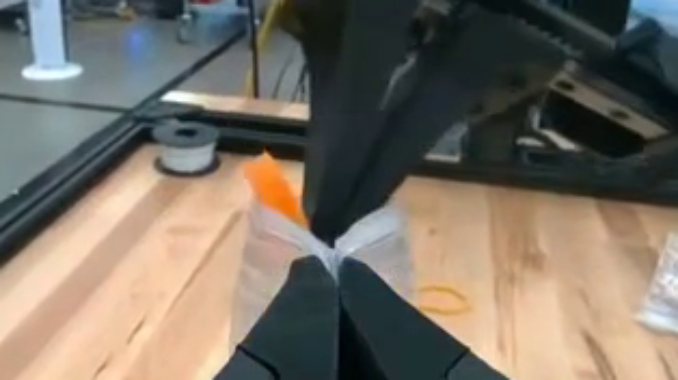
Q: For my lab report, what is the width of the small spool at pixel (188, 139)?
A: It measures about 5.3 centimeters.
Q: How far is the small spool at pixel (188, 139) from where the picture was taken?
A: Its depth is about 70.6 centimeters.
